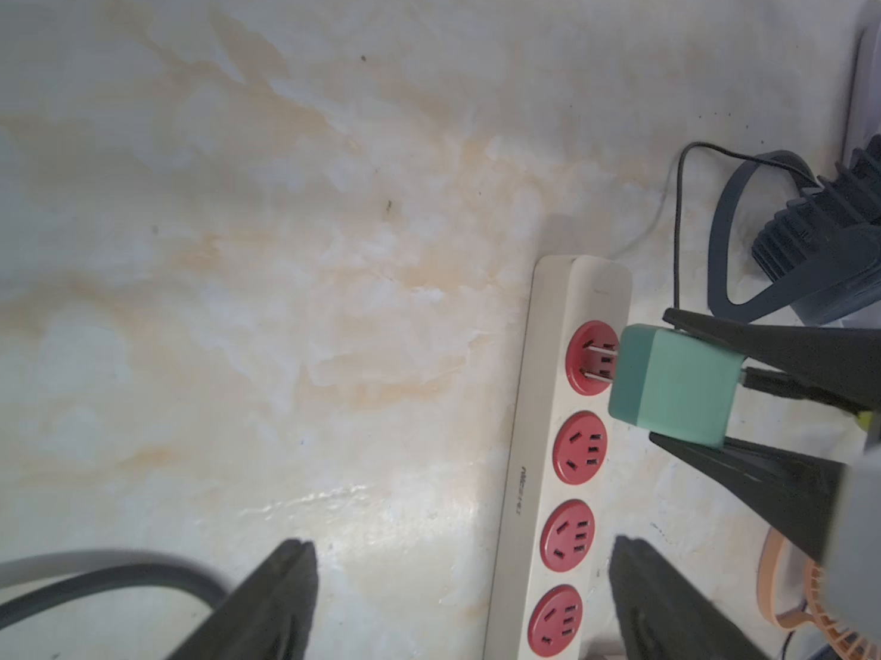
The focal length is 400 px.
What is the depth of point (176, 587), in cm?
15.4
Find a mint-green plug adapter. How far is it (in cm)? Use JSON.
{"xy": [675, 383], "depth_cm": 16.1}
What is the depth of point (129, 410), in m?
0.143
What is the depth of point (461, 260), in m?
0.196
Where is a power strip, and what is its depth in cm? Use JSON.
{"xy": [579, 296], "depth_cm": 20.0}
